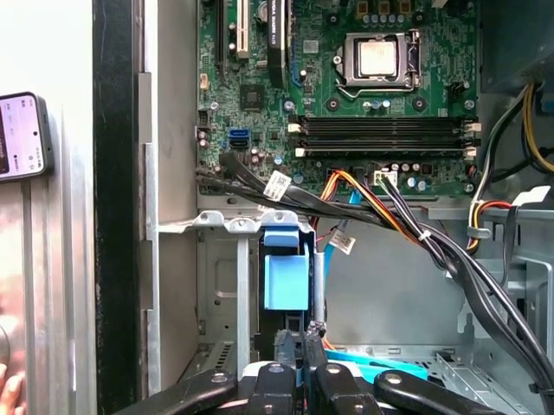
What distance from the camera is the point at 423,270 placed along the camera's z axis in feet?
1.04

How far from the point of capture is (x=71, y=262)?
1.076 ft

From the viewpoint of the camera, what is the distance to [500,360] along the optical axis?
269 mm

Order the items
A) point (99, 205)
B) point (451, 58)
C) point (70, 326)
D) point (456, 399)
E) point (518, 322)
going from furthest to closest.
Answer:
point (70, 326) → point (451, 58) → point (518, 322) → point (99, 205) → point (456, 399)

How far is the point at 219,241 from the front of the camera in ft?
1.05

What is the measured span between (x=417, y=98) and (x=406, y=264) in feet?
0.49

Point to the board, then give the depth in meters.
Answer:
(345,86), 0.296 meters

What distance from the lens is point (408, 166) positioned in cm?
28.9

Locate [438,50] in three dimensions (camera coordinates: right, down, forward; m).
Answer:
(0.141, -0.141, 0.296)

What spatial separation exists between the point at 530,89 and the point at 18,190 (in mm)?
469

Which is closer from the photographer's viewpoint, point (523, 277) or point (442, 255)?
point (442, 255)

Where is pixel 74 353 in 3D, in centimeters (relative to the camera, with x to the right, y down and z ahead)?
(-19.9, 14.0, 33.3)

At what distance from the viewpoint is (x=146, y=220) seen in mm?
154

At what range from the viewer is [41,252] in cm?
32.8

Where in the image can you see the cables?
(407, 225)

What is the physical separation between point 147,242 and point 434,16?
0.30 m

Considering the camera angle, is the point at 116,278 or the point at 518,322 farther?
the point at 518,322

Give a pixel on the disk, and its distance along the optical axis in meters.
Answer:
[286,277], 0.164 meters

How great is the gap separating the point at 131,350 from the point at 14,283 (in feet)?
0.87

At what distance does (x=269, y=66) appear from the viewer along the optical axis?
0.24 metres
